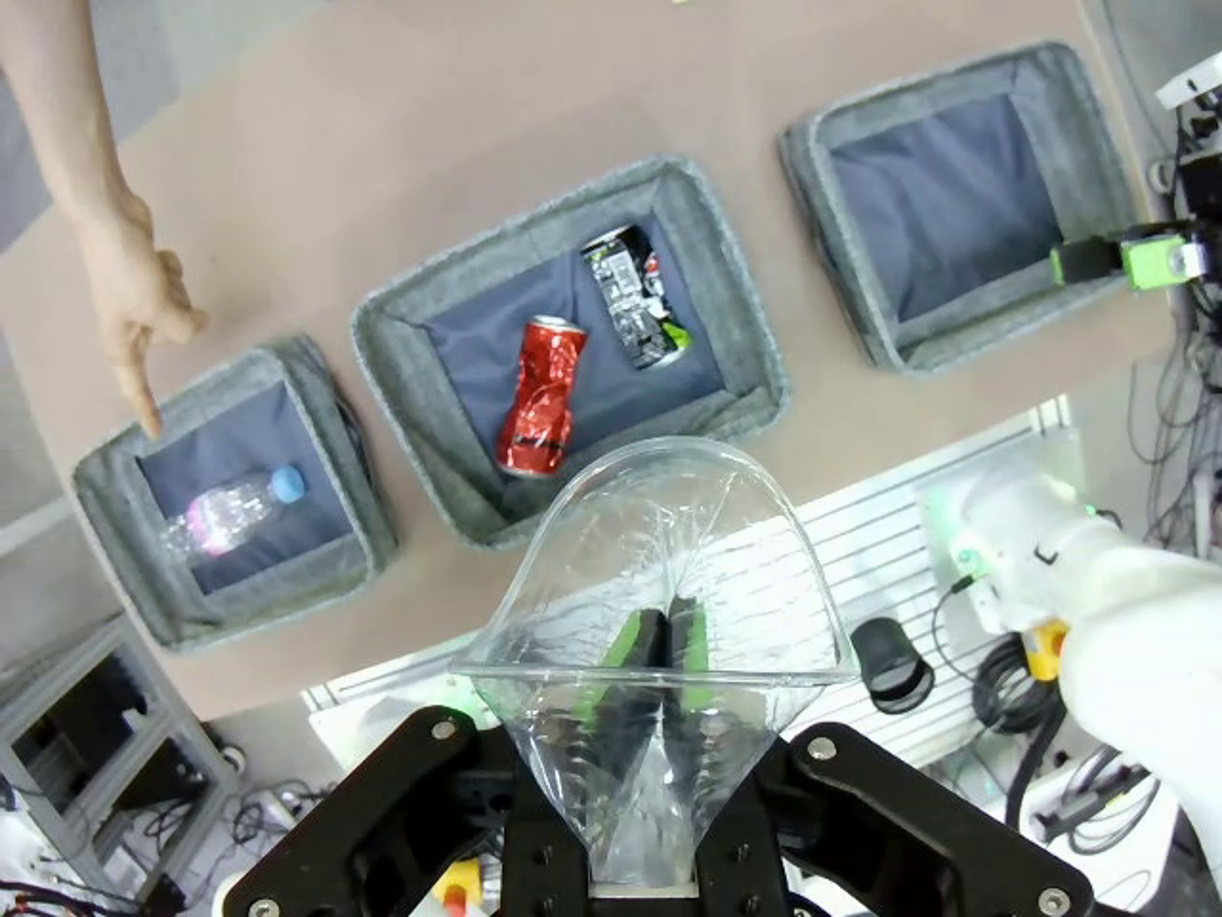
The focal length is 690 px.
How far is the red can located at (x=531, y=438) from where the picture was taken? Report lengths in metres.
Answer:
0.545 m
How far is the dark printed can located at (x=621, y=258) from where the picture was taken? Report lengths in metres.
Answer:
0.504 m
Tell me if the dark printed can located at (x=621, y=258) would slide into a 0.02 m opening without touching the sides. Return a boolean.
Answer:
false
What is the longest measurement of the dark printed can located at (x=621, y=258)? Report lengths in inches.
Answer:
4.3 in
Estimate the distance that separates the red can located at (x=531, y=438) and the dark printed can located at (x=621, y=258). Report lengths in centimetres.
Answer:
15.6 cm
